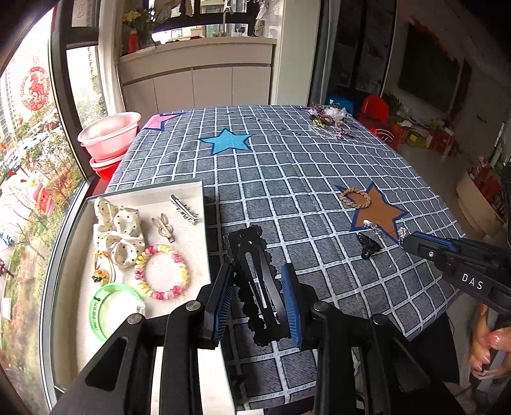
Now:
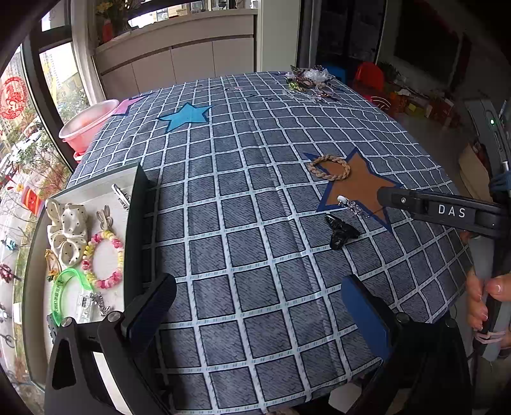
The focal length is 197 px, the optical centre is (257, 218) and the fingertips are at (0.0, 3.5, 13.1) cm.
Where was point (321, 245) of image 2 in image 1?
[355, 256]
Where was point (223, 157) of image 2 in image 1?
[272, 184]
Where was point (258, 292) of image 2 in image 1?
[315, 289]
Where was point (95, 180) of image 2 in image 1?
[150, 189]
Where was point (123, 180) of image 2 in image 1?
[180, 192]
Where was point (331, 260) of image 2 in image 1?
[363, 266]
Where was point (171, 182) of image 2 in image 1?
[228, 200]
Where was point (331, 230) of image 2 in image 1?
[361, 245]
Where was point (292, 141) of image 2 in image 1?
[324, 174]
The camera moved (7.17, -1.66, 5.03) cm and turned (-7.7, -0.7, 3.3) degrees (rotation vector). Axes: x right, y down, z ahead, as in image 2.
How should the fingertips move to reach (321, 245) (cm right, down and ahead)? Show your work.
Match in image 1: (355, 256)
Lens distortion: too large to triangulate
Depth ≈ 19.1 cm
Right of the camera ≈ 6.4 cm
Down from the camera ≈ 2.8 cm
Offset = (right, down, depth) - fingertips = (6.4, 2.8, 19.1) - (0.0, 3.5, 13.1) = (6.4, -0.7, 6.0) cm
Between the fingers? no
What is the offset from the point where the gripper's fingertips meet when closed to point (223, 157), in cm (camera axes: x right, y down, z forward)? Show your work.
Match in image 1: (272, 184)
Lens distortion: small
Corrected for the turn = (272, 184) rotated by (7.7, 0.7, -3.3) degrees = (272, 155)
Parallax in x = 272 - 223 = 49 px
Pixels from centre = 272 - 257 = 15 px
Depth = (focal length · move right - pixels from centre · move ahead) / parallax = (197 · 7.17 - 15 · 5.03) / 49 = (1412.49 - 75.45) / 49 = 1337.04 / 49 = 27.3 cm
Right of the camera ≈ -5.0 cm
Down from the camera ≈ -8.8 cm
Offset = (right, down, depth) - fingertips = (-5.0, -8.8, 27.3) - (0.0, 3.5, 13.1) = (-5.0, -12.3, 14.2) cm
Between the fingers? no
